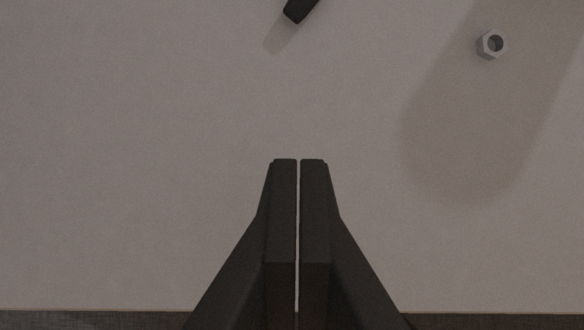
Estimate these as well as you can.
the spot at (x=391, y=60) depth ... 10.7in
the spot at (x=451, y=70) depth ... 10.8in
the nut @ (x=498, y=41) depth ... 10.8in
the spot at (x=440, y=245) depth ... 10.9in
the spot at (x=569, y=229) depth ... 11.3in
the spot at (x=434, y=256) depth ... 10.9in
